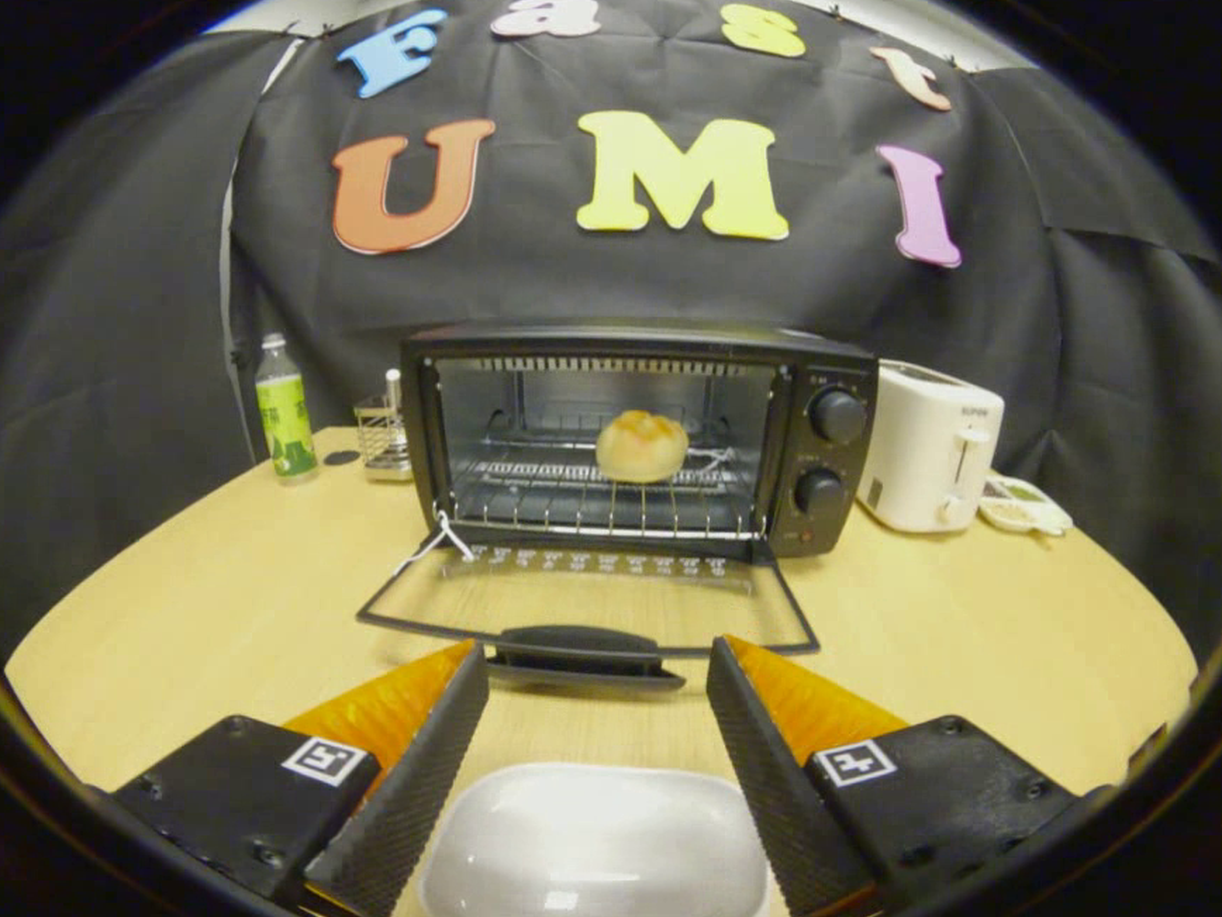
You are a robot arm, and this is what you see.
Which thirds line would the green-labelled bottle at (283, 410) have to cross the centre of the frame to reach: left or right?
[A] right
[B] left
A

Moving leftward in the image from the round golden bread roll at (642, 444), is the gripper heading toward or away from the green-labelled bottle at (283, 410)?
[A] away from
[B] toward
B

When painting this scene from back to front, would the door handle at (589, 650) be painted before the white pop-up toaster at (929, 444)?
[A] no
[B] yes
A

Suppose the door handle at (589, 650) is rotated so it points at the white pop-up toaster at (929, 444). Does it then point right or left in the camera's view?
[A] left
[B] right
B

Does a band rising from the image's bottom edge touch the door handle at (589, 650) before it touches the green-labelled bottle at (283, 410)?
[A] yes
[B] no
A

If I crop a thin strip at a time from the left side, which of the round golden bread roll at (642, 444) or the white pop-up toaster at (929, 444) stays in the picture longer?
[A] the white pop-up toaster
[B] the round golden bread roll
A

